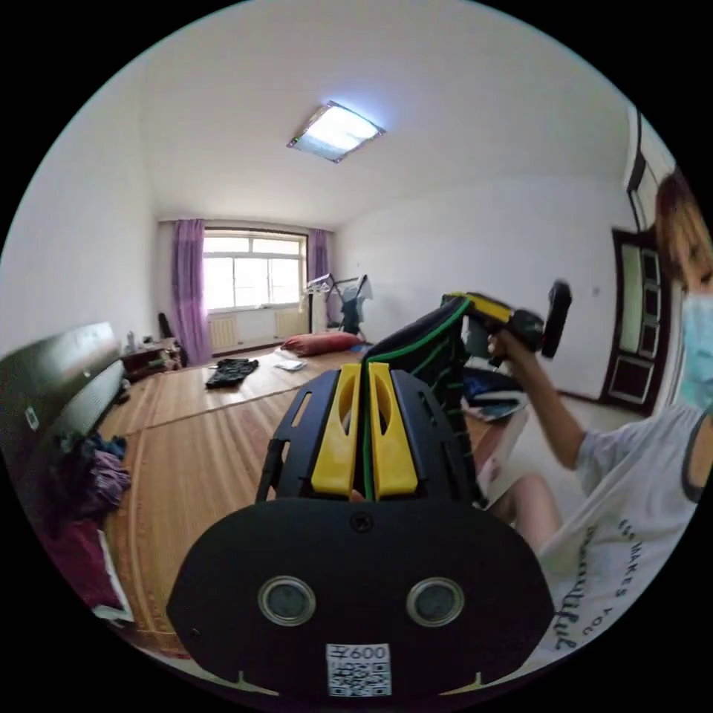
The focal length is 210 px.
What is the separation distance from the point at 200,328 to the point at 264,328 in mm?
1660

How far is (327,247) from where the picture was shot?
579.1 cm

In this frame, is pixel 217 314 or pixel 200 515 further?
pixel 217 314

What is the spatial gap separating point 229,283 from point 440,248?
197.16 inches

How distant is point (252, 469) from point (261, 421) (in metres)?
0.387

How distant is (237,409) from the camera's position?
49.12 inches

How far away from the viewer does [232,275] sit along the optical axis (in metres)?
4.594

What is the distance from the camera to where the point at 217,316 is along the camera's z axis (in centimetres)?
451.8

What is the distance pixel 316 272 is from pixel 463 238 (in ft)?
13.779

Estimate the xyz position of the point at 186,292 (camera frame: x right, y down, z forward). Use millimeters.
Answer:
(-4070, -1670, 3768)

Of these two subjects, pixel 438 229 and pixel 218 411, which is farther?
pixel 438 229

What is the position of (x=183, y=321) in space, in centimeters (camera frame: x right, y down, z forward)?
(-412.1, -98.9, 382.8)

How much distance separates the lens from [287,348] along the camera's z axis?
2.439 metres

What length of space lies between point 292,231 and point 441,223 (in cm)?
407.7

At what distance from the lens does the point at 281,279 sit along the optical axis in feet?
17.975

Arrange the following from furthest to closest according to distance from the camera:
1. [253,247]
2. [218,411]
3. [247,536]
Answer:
[253,247] → [218,411] → [247,536]

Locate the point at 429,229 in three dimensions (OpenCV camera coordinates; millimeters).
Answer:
(1338, -2623, 3483)

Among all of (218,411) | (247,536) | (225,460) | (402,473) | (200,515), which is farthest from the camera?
(218,411)

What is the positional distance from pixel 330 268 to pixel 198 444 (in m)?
6.141

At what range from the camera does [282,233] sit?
5015mm

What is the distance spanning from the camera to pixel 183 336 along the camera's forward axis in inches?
152.87

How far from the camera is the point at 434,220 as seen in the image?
3.360 m

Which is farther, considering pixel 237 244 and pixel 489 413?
pixel 237 244
